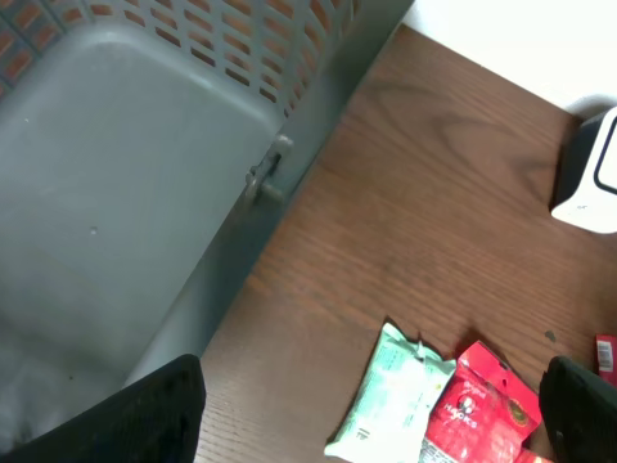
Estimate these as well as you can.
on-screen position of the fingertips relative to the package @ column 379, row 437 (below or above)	Above
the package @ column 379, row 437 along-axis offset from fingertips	18.8 cm
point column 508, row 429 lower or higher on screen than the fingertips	Lower
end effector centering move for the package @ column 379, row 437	Right by 1.0 cm; down by 26.4 cm
